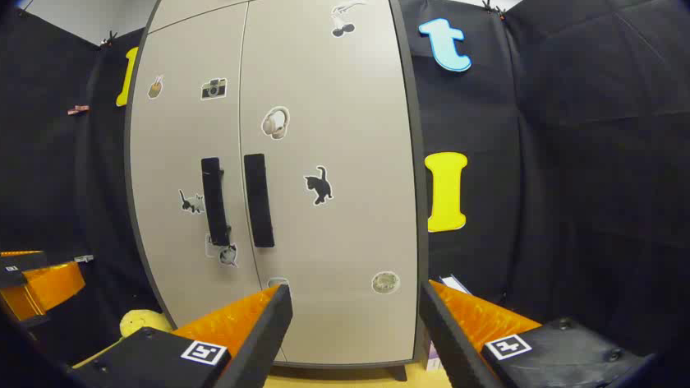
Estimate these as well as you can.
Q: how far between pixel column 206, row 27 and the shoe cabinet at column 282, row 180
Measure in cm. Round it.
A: Roughly 37 cm in a straight line.
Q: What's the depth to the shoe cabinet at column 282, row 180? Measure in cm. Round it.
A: 37 cm.
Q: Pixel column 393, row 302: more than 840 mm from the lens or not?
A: No
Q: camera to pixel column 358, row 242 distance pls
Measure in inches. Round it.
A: Estimated at 15 in.
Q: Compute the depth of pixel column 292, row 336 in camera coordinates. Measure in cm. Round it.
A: Depth: 41 cm.
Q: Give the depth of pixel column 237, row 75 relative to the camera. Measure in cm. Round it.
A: 36 cm.
